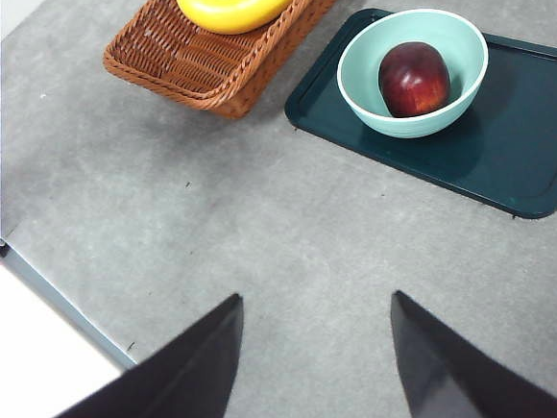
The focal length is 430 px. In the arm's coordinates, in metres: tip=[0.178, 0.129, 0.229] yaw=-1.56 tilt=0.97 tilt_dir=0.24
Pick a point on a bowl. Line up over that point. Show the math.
Bowl: pixel (464, 45)
Where the gripper would land: (411, 406)
Gap right in the image ≈ 0.080 m
Gap up in the image ≈ 0.265 m
Image right, in the arm's axes = (cos(yaw), sin(yaw)) = (cos(-1.56), sin(-1.56)) = (0.011, -1.000)
Image up, in the arm's axes = (-sin(yaw), cos(yaw)) = (1.000, 0.011)
Move = gap right × image right + gap up × image up = 0.080 × (0.011, -1.000) + 0.265 × (1.000, 0.011) = (0.266, -0.077) m
Goal = tip + move = (0.178, 0.129) + (0.266, -0.077) = (0.444, 0.052) m
Distance to move = √(0.266² + (-0.077)²) = 0.277 m
Lined up already (within 0.02 m)? 0.277 ≥ 0.02, so no
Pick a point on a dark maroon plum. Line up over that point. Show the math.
Dark maroon plum: pixel (413, 80)
Where the gripper would land: (411, 406)
Gap right in the image ≈ 0.034 m
Gap up in the image ≈ 0.228 m
Image right, in the arm's axes = (cos(yaw), sin(yaw)) = (cos(-1.56), sin(-1.56)) = (0.011, -1.000)
Image up, in the arm's axes = (-sin(yaw), cos(yaw)) = (1.000, 0.011)
Move = gap right × image right + gap up × image up = 0.034 × (0.011, -1.000) + 0.228 × (1.000, 0.011) = (0.228, -0.031) m
Goal = tip + move = (0.178, 0.129) + (0.228, -0.031) = (0.406, 0.098) m
Distance to move = √(0.228² + (-0.031)²) = 0.230 m
Lined up already (within 0.02 m)? 0.230 ≥ 0.02, so no
